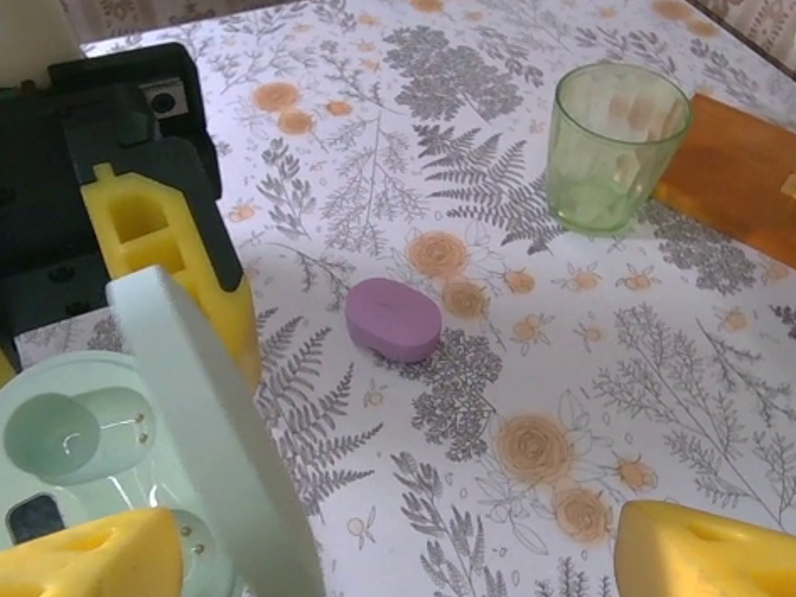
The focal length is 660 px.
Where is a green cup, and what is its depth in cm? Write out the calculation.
Pixel: (619, 122)
Edges: (605, 234), (628, 65)
Span in the image = √((628 - 605)² + (234 - 65)²) = 171 px
Physical span ≈ 11.1 cm
Depth = focal length × physical span / span in the image = 660 × 11.1 / 171 = 42.8 cm
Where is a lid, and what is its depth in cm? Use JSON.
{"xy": [253, 510], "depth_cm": 8.5}
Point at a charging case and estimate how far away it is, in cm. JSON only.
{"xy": [95, 434], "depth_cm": 12.2}
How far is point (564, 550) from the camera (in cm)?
32.5
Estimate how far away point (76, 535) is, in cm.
8.1
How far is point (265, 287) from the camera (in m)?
0.427
